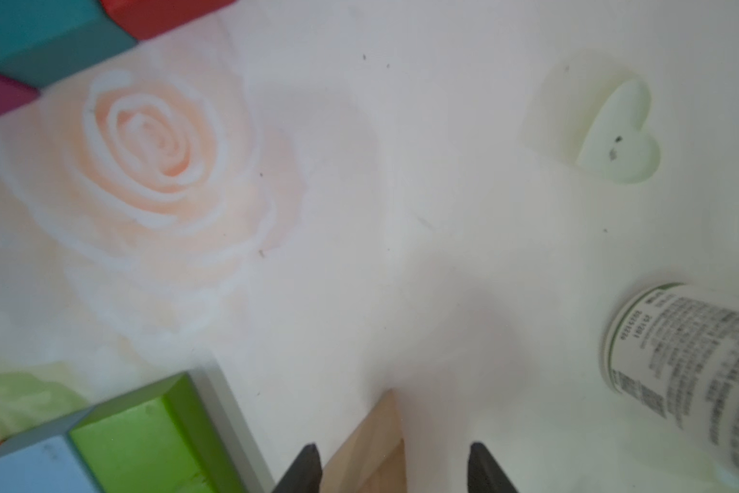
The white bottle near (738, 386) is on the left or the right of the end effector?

right

